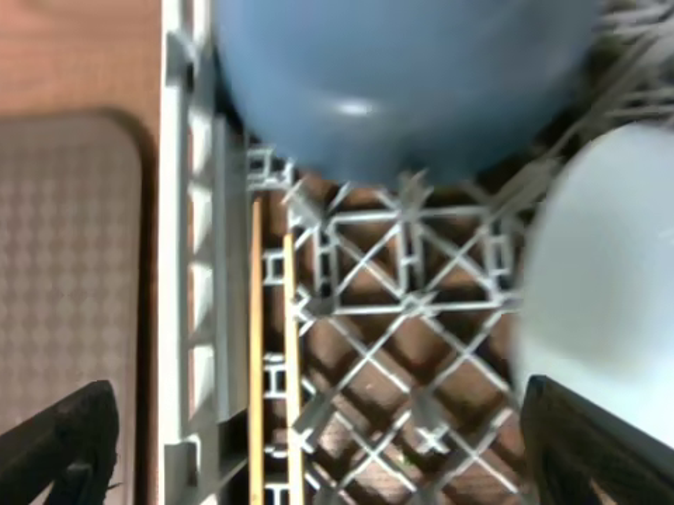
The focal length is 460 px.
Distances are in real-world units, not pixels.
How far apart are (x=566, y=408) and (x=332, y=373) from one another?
0.653ft

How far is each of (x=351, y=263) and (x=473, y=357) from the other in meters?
0.087

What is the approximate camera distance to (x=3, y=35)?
335 mm

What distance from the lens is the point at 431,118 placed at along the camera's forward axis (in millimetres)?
195

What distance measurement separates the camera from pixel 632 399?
0.425ft

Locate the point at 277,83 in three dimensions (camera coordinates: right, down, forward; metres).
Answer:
(-0.027, -0.077, 0.205)

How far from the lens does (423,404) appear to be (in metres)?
0.257

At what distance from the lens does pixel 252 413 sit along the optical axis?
259 millimetres

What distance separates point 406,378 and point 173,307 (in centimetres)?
14.2

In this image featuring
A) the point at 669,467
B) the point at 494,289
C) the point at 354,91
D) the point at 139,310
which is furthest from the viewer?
the point at 139,310

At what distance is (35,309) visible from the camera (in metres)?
0.300

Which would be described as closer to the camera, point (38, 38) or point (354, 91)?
point (354, 91)

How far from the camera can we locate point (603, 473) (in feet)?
0.250

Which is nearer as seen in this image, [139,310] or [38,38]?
[139,310]

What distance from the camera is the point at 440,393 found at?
265 mm

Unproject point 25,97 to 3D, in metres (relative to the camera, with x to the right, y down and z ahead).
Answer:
(-0.232, -0.116, 0.326)

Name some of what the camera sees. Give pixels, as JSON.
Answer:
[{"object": "light-blue cup", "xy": [639, 281]}]

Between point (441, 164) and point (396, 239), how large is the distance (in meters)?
0.067
